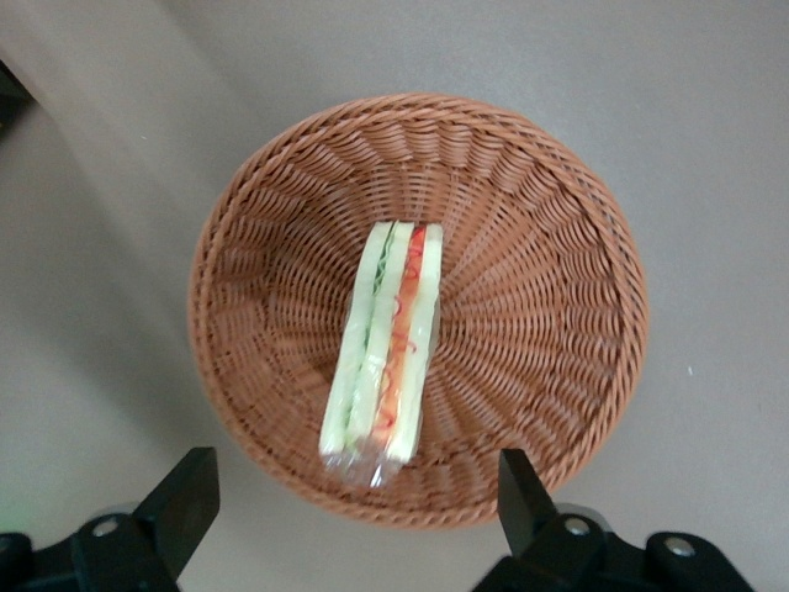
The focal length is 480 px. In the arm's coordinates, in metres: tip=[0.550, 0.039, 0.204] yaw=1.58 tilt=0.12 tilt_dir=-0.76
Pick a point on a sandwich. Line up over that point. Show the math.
Sandwich: at (384, 350)
Where the gripper would land: (391, 348)
Gap right in the image ≈ -0.004 m
Gap up in the image ≈ -0.002 m
Image right, in the arm's axes = (cos(yaw), sin(yaw)) = (cos(1.58), sin(1.58)) = (-0.009, 1.000)
Image up, in the arm's axes = (-sin(yaw), cos(yaw)) = (-1.000, -0.009)
Move = gap right * image right + gap up * image up = -0.004 * (-0.009, 1.000) + (-0.002) * (-1.000, -0.009) = (0.002, -0.004) m
Goal = tip + move = (0.550, 0.039) + (0.002, -0.004) = (0.552, 0.035) m
Distance to move = sqrt(0.002^2 + (-0.004)^2) = 0.004 m
Lined up before the move (within 0.02 m)? 0.004 < 0.02, so yes
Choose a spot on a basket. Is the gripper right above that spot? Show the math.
Basket: at (530, 271)
Where the gripper would land: (391, 348)
Gap right in the image ≈ 0.090 m
Gap up in the image ≈ 0.027 m
Image right, in the arm's axes = (cos(yaw), sin(yaw)) = (cos(1.58), sin(1.58)) = (-0.009, 1.000)
Image up, in the arm's axes = (-sin(yaw), cos(yaw)) = (-1.000, -0.009)
Move = gap right * image right + gap up * image up = 0.090 * (-0.009, 1.000) + 0.027 * (-1.000, -0.009) = (-0.028, 0.090) m
Goal = tip + move = (0.550, 0.039) + (-0.028, 0.090) = (0.522, 0.129) m
Distance to move = sqrt((-0.028)^2 + 0.090^2) = 0.094 m
Lined up (within 0.02 m)? 0.094 >= 0.02, so no
